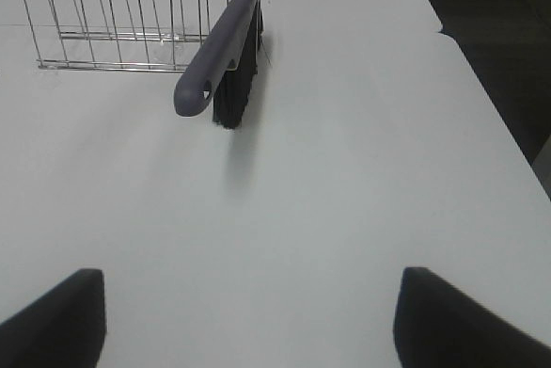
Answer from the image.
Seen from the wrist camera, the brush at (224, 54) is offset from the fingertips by 17 mm to the left.
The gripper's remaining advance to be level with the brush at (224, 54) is 354 mm.
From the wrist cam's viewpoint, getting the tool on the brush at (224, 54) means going up.
